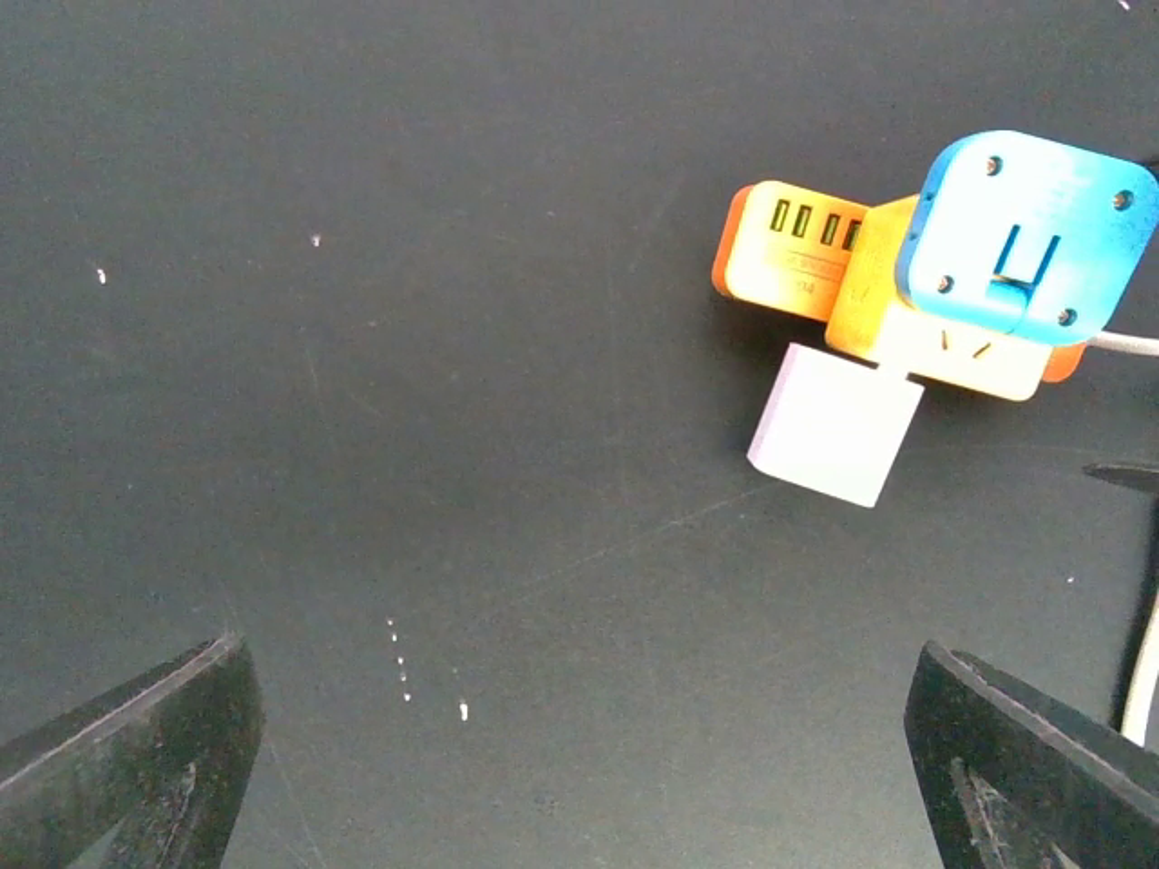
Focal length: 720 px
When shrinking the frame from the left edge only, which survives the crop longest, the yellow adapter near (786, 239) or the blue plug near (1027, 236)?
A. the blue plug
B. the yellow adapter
A
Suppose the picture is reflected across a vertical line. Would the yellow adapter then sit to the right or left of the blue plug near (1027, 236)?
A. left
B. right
B
